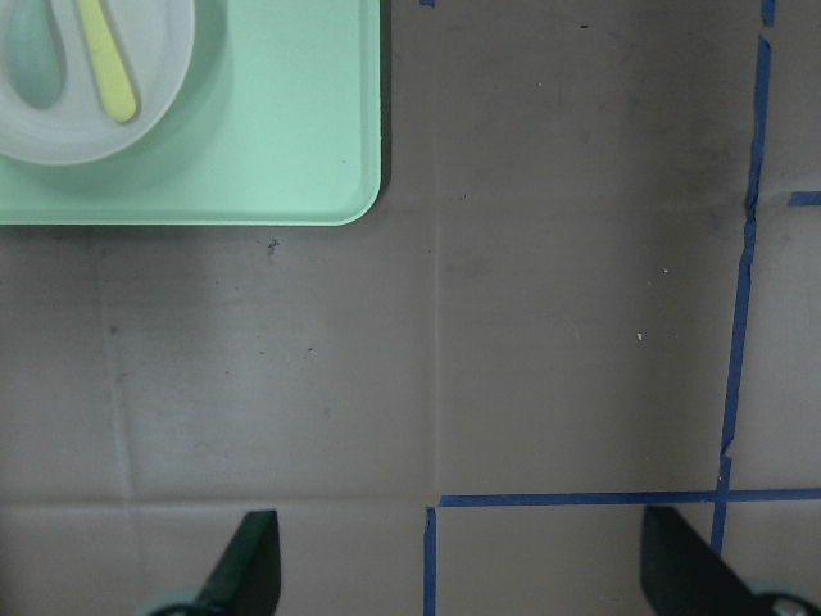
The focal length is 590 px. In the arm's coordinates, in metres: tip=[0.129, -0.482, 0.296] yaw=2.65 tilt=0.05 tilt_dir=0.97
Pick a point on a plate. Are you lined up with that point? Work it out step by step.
Plate: pixel (67, 134)
Spot straight below the gripper: (432, 329)
Offset right in the image ≈ -0.259 m
Offset up in the image ≈ 0.148 m
Image right, in the arm's axes = (cos(yaw), sin(yaw)) = (cos(2.65), sin(2.65)) = (-0.882, 0.472)
Image up, in the arm's axes = (-sin(yaw), cos(yaw)) = (-0.472, -0.882)
Move = offset right × image right + offset up × image up = -0.259 × (-0.882, 0.472) + 0.148 × (-0.472, -0.882) = (0.159, -0.253) m
New position = tip + move = (0.129, -0.482) + (0.159, -0.253) = (0.288, -0.735) m
Distance to move = √(0.159² + (-0.253)²) = 0.299 m
Lined up (within 0.02 m)? 0.299 ≥ 0.02, so no
